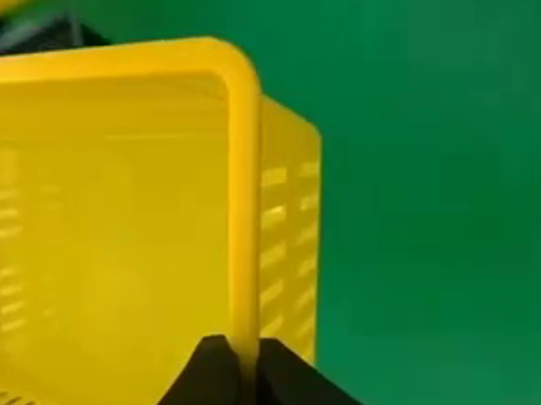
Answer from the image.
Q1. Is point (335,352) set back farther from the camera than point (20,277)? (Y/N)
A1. Y.

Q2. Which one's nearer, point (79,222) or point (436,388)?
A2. Point (79,222).

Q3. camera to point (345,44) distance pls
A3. 0.268 m.

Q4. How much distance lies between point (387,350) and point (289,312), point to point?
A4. 0.138 m.

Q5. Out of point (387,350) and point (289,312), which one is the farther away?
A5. Point (387,350).

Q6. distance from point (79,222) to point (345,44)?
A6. 0.137 m.

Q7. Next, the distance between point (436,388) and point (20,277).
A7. 0.167 m.

